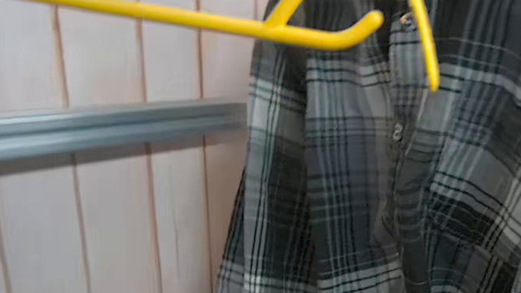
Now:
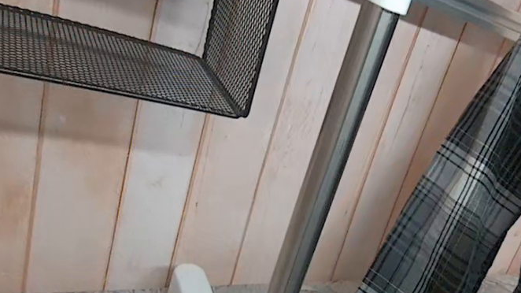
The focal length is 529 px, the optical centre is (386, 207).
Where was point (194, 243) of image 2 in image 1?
out of view
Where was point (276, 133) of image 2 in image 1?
out of view
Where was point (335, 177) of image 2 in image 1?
out of view
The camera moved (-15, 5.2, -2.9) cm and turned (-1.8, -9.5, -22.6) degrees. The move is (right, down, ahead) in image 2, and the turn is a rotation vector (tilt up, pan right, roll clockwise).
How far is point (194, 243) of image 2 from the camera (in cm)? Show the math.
In image 1: out of view, so can't triangulate
Estimated depth ≈ 58.3 cm
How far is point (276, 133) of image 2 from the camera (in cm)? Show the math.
In image 1: out of view, so can't triangulate
Estimated depth ≈ 57.5 cm
